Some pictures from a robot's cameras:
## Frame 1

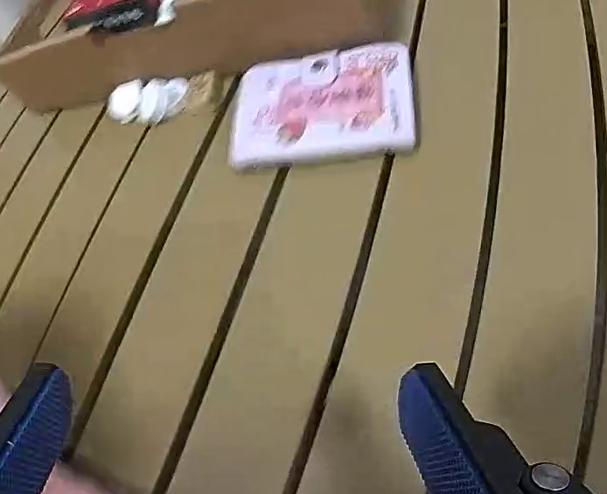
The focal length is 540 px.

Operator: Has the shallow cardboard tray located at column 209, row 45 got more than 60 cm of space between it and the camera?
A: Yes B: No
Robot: B: No
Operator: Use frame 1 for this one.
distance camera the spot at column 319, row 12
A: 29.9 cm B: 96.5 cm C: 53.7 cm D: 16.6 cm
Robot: A: 29.9 cm
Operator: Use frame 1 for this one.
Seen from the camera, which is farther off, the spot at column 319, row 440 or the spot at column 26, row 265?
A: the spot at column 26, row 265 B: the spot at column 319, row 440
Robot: A: the spot at column 26, row 265
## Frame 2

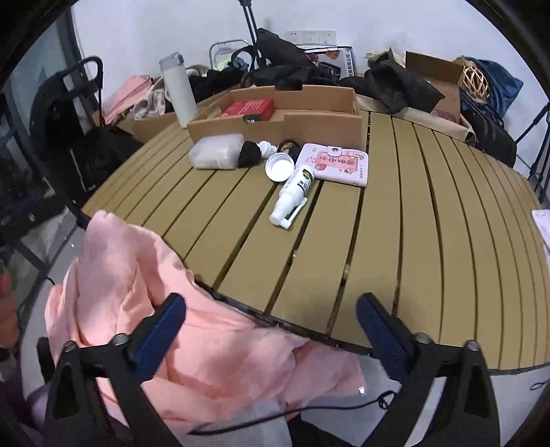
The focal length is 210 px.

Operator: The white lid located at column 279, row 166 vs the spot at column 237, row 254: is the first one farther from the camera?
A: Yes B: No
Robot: A: Yes
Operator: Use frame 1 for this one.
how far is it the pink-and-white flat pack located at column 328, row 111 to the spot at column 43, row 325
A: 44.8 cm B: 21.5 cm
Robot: B: 21.5 cm
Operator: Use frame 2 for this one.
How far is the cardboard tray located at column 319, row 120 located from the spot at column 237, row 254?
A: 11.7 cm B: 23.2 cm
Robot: B: 23.2 cm
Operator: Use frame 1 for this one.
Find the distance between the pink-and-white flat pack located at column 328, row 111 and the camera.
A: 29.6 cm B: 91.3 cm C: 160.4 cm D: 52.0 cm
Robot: A: 29.6 cm
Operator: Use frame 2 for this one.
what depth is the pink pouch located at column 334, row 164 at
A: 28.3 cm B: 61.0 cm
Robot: A: 28.3 cm
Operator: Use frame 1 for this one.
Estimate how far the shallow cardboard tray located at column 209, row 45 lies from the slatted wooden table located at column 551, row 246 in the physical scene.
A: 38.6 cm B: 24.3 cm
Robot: B: 24.3 cm
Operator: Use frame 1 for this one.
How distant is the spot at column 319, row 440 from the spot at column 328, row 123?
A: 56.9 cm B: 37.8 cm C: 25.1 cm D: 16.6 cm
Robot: D: 16.6 cm
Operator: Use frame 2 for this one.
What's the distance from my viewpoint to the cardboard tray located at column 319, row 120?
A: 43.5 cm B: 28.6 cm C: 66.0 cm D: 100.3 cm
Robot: B: 28.6 cm
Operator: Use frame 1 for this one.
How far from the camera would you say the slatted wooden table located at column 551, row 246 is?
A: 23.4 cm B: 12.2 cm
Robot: A: 23.4 cm
